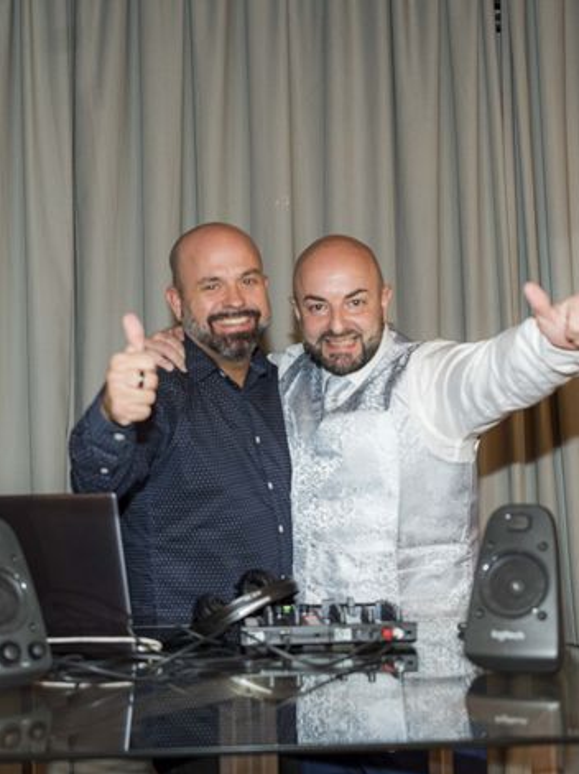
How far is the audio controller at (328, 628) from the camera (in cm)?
176.2
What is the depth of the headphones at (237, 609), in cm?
180.4
